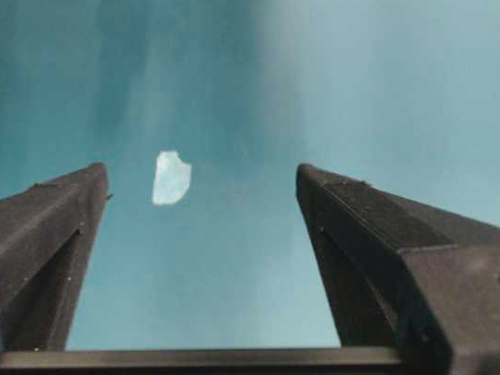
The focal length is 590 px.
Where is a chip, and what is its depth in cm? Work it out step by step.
Position in the image: (171, 178)
Edges: (169, 205), (175, 151)
Apparent size = sqrt((175 - 169)**2 + (205 - 151)**2) = 54 px
True size ~ 1.7 cm
Depth = focal length * true size / apparent size = 590 * 1.7 / 54 = 18.6 cm
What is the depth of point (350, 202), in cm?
10.9
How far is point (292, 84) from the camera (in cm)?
19.4
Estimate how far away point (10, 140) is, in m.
0.18
